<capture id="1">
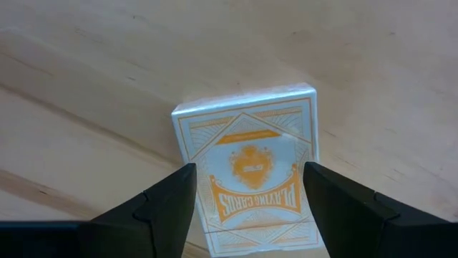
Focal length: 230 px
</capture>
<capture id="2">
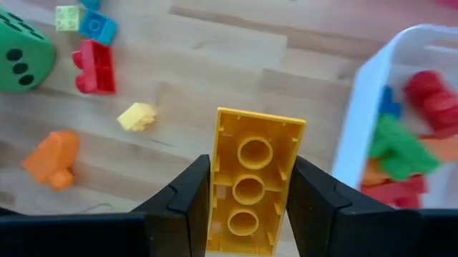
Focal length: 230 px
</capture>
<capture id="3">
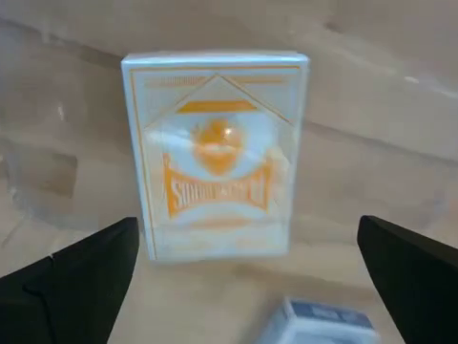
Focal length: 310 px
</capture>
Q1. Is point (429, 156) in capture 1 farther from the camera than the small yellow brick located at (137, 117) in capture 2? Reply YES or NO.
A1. NO.

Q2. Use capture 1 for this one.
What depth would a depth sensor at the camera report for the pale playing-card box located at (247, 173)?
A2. 11.6 centimetres.

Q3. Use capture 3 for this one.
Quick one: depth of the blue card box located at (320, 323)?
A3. 19.2 centimetres.

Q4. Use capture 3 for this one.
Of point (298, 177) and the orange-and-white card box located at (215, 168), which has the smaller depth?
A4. The orange-and-white card box located at (215, 168).

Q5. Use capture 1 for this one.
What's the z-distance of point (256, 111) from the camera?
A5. 10.4 centimetres.

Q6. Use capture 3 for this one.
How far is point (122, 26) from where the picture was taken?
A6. 12.0 centimetres.

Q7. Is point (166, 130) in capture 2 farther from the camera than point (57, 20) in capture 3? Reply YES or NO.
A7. YES.

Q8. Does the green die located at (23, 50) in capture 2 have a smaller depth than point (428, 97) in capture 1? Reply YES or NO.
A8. NO.

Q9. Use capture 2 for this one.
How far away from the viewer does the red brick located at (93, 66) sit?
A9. 27.9 centimetres.

